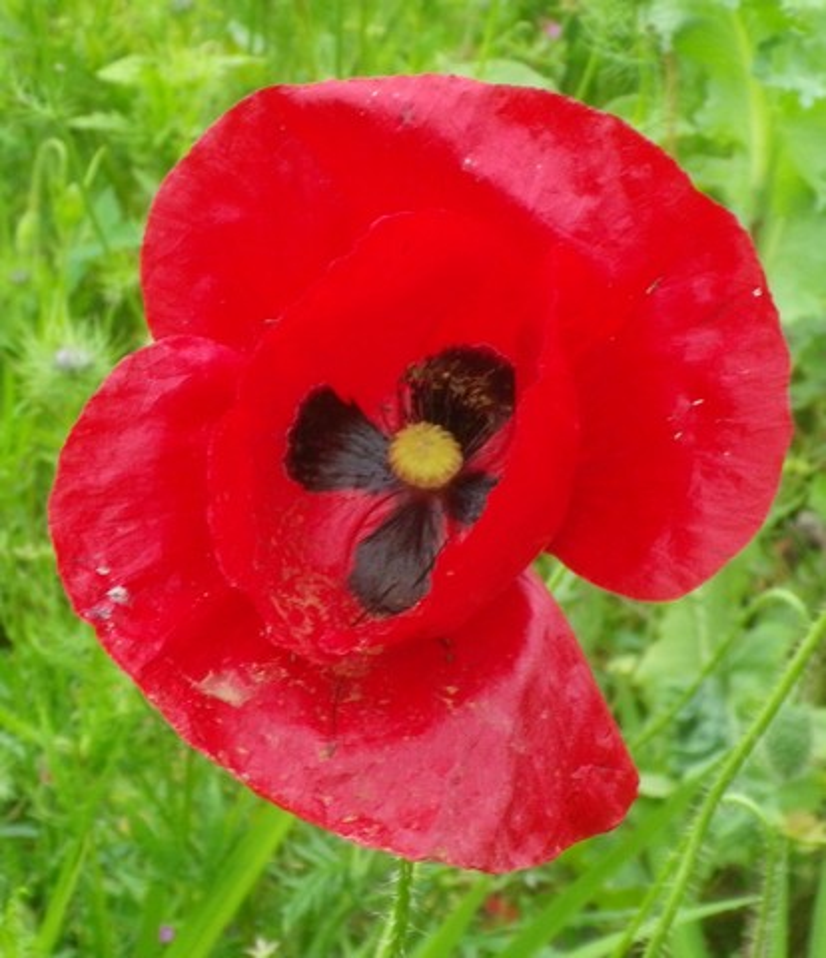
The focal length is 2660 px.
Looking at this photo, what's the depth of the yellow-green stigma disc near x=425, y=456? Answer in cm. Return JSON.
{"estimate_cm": 29.5}

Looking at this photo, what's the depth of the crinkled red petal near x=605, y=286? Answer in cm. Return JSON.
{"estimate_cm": 26.4}

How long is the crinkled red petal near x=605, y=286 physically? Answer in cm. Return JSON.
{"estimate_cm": 6.6}

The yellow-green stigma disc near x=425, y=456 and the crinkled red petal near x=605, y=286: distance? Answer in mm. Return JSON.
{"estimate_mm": 40}

